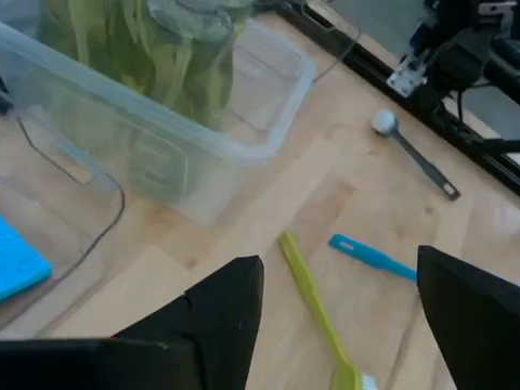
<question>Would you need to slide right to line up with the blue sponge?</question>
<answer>no</answer>
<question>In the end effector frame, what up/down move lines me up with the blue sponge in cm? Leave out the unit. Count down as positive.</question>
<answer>+8</answer>
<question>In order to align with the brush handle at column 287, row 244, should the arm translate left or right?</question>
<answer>left</answer>
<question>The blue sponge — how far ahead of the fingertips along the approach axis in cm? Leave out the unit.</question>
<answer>13</answer>
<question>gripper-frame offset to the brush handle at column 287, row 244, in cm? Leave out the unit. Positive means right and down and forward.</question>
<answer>[-3, +13, +26]</answer>
